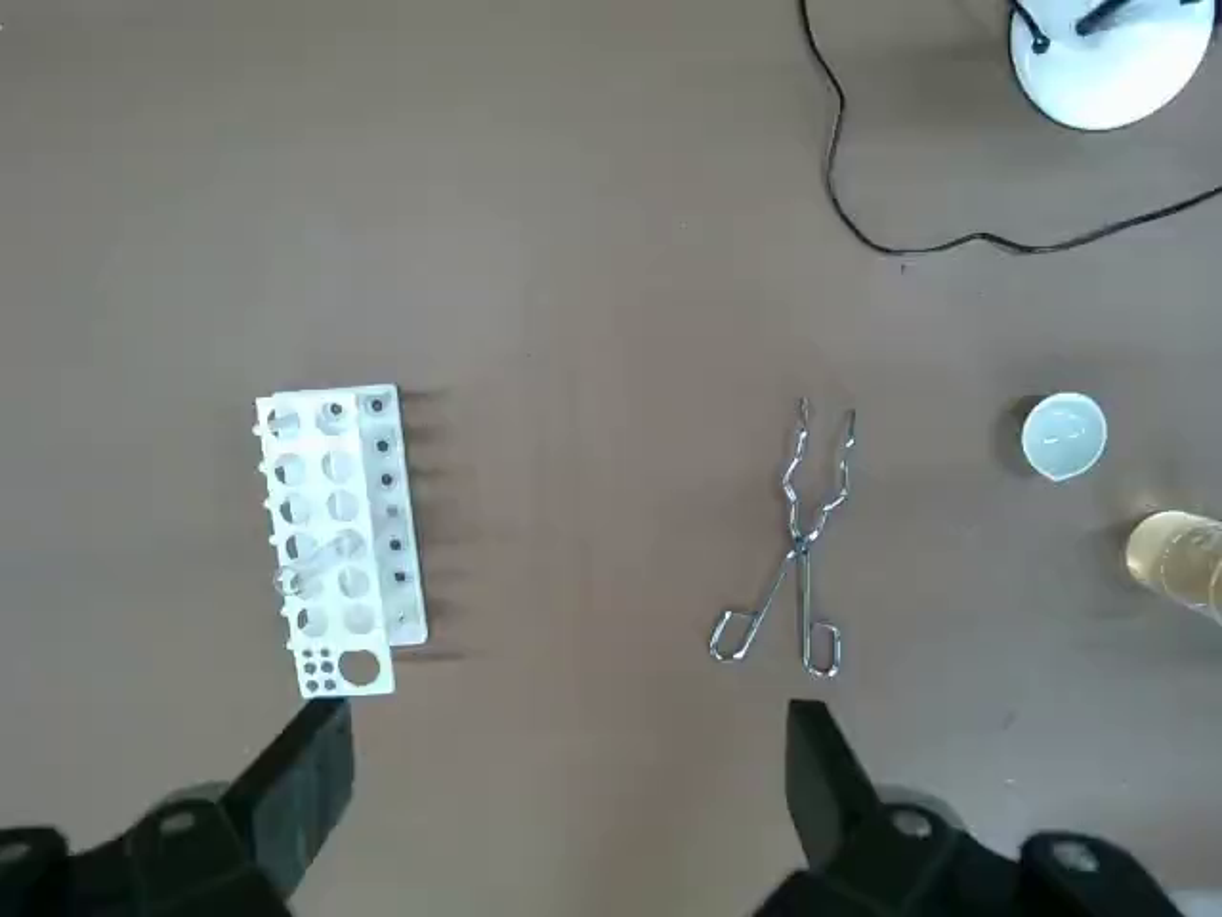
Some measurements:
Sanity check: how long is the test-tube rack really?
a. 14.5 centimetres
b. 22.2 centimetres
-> b
